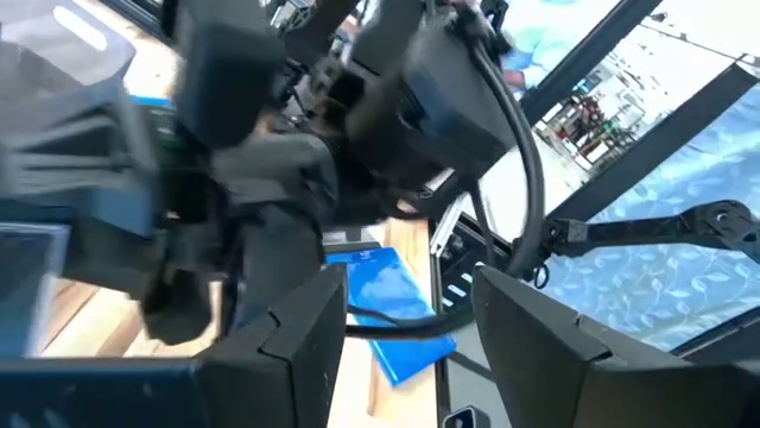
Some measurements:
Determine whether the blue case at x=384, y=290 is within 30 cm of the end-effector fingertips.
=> no
